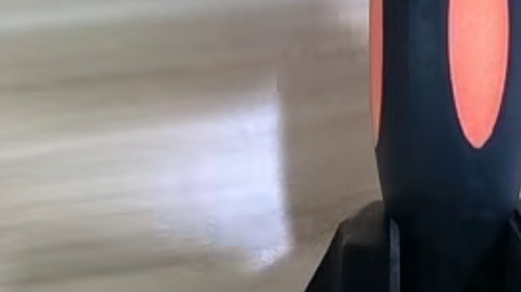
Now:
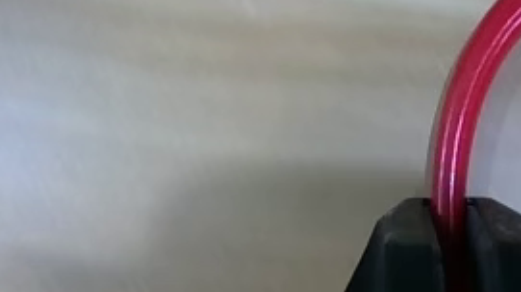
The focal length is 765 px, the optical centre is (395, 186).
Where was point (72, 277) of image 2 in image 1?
out of view
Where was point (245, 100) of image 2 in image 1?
out of view
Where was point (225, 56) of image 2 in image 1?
out of view
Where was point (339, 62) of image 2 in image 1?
out of view
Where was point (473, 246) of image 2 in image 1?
on the gripper
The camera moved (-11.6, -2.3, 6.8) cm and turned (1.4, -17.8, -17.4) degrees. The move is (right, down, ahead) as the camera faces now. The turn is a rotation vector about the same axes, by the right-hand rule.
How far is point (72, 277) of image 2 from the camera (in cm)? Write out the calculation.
Same point in image 1: out of view, so can't triangulate
Estimated depth ≈ 12.3 cm
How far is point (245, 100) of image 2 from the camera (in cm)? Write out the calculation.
Same point in image 1: out of view, so can't triangulate
Estimated depth ≈ 12.6 cm
